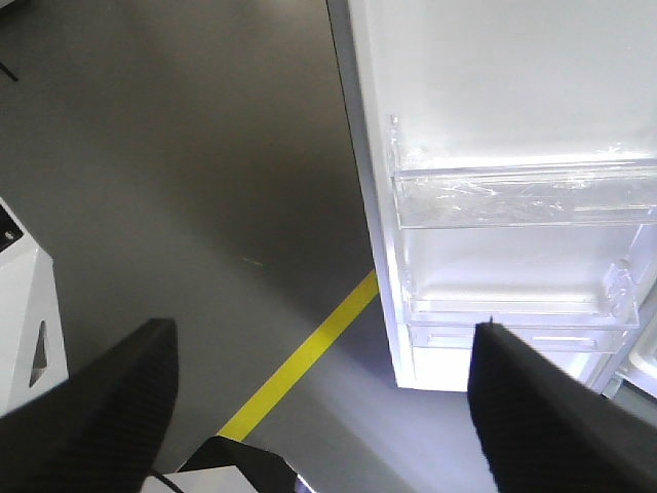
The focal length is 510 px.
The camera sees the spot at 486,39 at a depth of 40.6 centimeters.
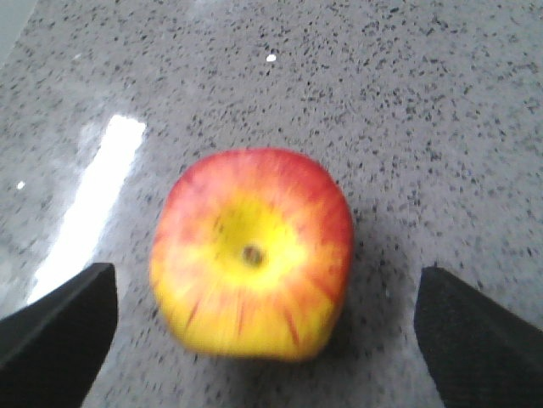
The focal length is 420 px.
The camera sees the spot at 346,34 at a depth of 21.6 centimeters.
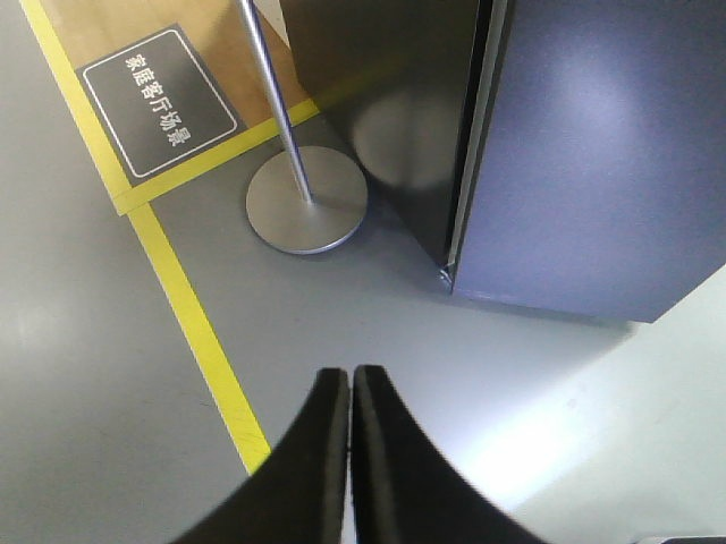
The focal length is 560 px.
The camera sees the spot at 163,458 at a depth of 103.5 centimeters.
